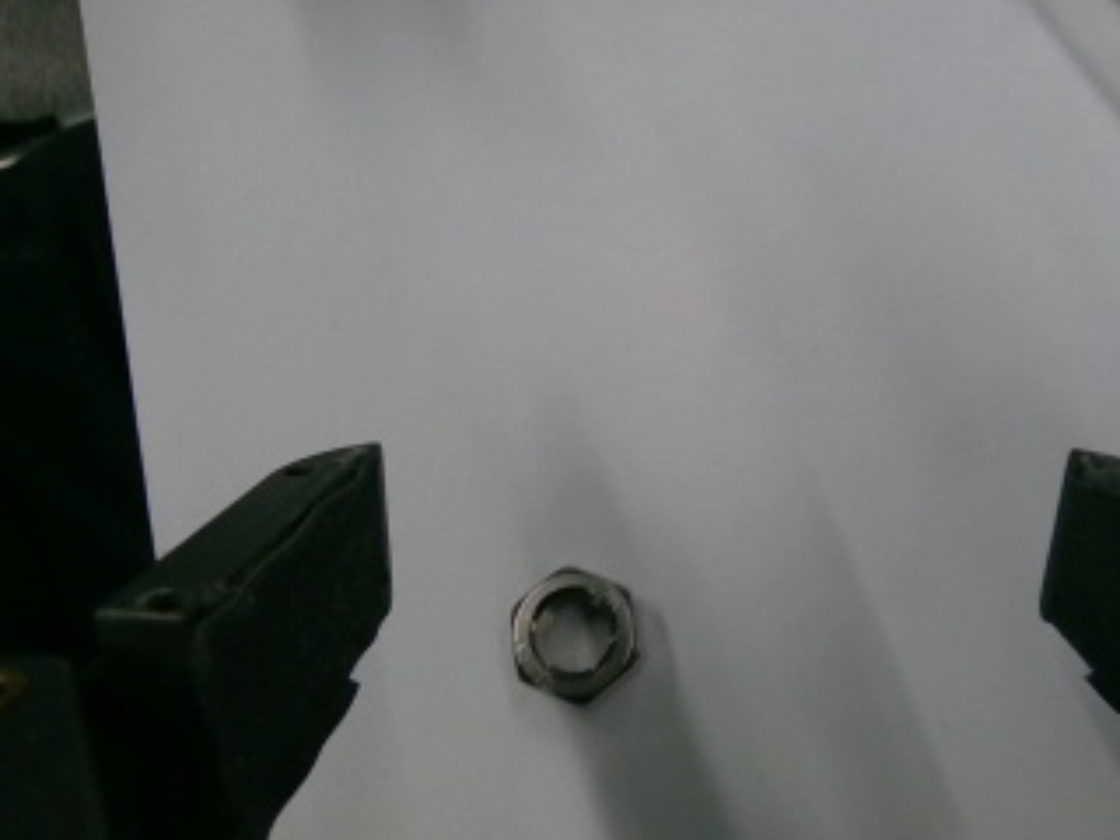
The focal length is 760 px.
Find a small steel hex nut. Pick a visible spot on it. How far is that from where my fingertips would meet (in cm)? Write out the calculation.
Where the fingertips would meet: pixel (699, 464), depth ≈ 11.2 cm
Small steel hex nut: pixel (575, 687), depth ≈ 12.2 cm
Forward = object depth - fingertip depth = 12.2 - 11.2 = 1.0 cm
Right of the fingertips ≈ -1.9 cm
Down from the fingertips ≈ 3.7 cm
Total distance = √(forward² + right² + down²) = √(1.0² + (-1.9)² + 3.7²) = 4.3 cm
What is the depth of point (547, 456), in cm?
14.8
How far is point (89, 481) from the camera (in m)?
0.200
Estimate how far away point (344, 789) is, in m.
0.129
